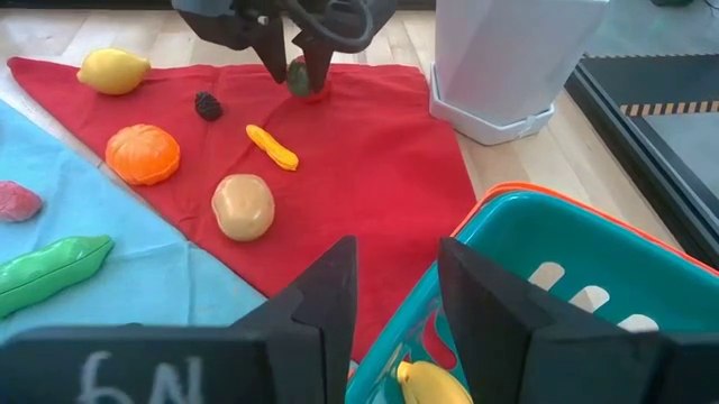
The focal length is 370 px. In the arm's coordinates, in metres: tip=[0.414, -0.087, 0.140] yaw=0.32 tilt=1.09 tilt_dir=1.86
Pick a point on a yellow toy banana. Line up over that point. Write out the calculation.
Yellow toy banana: pixel (430, 386)
Spot straight below the gripper: (377, 323)
Error right in the picture ≈ 0.037 m
Error up in the picture ≈ -0.004 m
Picture right, in the arm's axes = (cos(yaw), sin(yaw)) = (cos(0.32), sin(0.32)) = (0.949, 0.315)
Picture up, in the arm's axes = (-sin(yaw), cos(yaw)) = (-0.315, 0.949)
Move = error right × picture right + error up × picture up = 0.037 × (0.949, 0.315) + (-0.004) × (-0.315, 0.949) = (0.036, 0.008) m
Target = tip + move = (0.414, -0.087) + (0.036, 0.008) = (0.450, -0.079) m
Distance to move = √(0.036² + 0.008²) = 0.037 m
Lined up before moving (within 0.02 m)? 0.037 ≥ 0.02, so no
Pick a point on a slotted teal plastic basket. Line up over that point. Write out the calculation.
Slotted teal plastic basket: pixel (551, 241)
Spot straight below the gripper: (377, 323)
Error right in the picture ≈ 0.108 m
Error up in the picture ≈ 0.064 m
Picture right, in the arm's axes = (cos(yaw), sin(yaw)) = (cos(0.32), sin(0.32)) = (0.949, 0.315)
Picture up, in the arm's axes = (-sin(yaw), cos(yaw)) = (-0.315, 0.949)
Move = error right × picture right + error up × picture up = 0.108 × (0.949, 0.315) + 0.064 × (-0.315, 0.949) = (0.082, 0.095) m
Target = tip + move = (0.414, -0.087) + (0.082, 0.095) = (0.496, 0.008) m
Distance to move = √(0.082² + 0.095²) = 0.125 m
Lined up before moving (within 0.02 m)? 0.125 ≥ 0.02, so no
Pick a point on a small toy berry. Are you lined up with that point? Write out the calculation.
Small toy berry: pixel (208, 107)
Spot straight below the gripper: (377, 323)
Error right in the picture ≈ -0.145 m
Error up in the picture ≈ 0.232 m
Picture right, in the arm's axes = (cos(yaw), sin(yaw)) = (cos(0.32), sin(0.32)) = (0.949, 0.315)
Picture up, in the arm's axes = (-sin(yaw), cos(yaw)) = (-0.315, 0.949)
Move = error right × picture right + error up × picture up = -0.145 × (0.949, 0.315) + 0.232 × (-0.315, 0.949) = (-0.211, 0.174) m
Target = tip + move = (0.414, -0.087) + (-0.211, 0.174) = (0.203, 0.087) m
Distance to move = √((-0.211)² + 0.174²) = 0.273 m
Lined up (within 0.02 m)? 0.273 ≥ 0.02, so no
